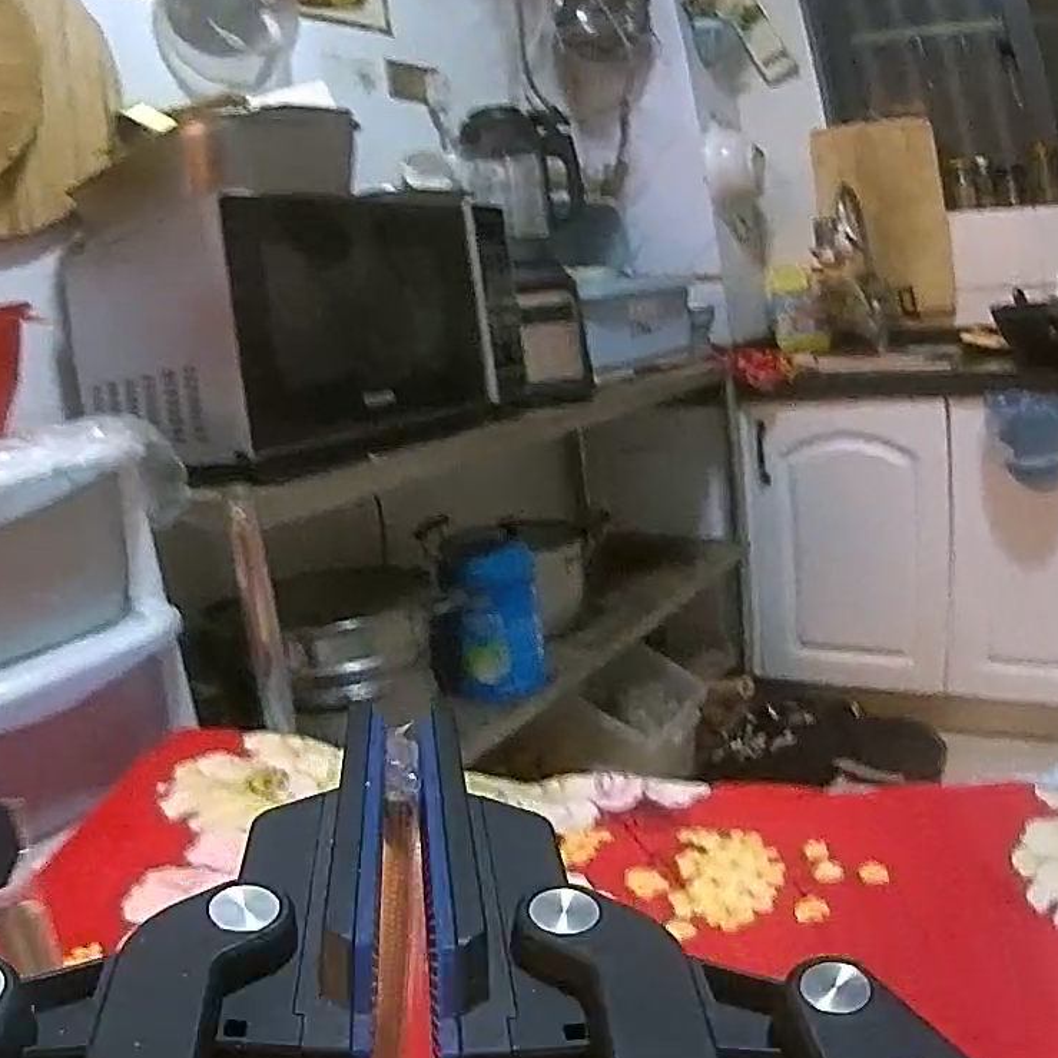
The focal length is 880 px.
Check the length of the microwave at pixel (x=282, y=331). (in cm) Reply in plain English.
End to end, the microwave at pixel (x=282, y=331) spans about 56.3 centimetres.
The red floral cloth — depth? (in cm) Reply in plain English.
The image puts the red floral cloth at a depth of 29.6 centimetres.
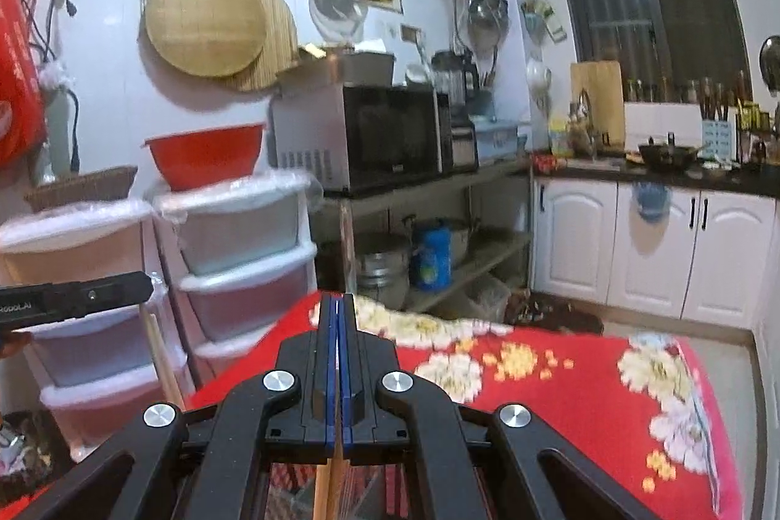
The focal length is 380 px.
The microwave — depth? (in cm) Reply in plain English.
The image puts the microwave at a depth of 92.3 centimetres.
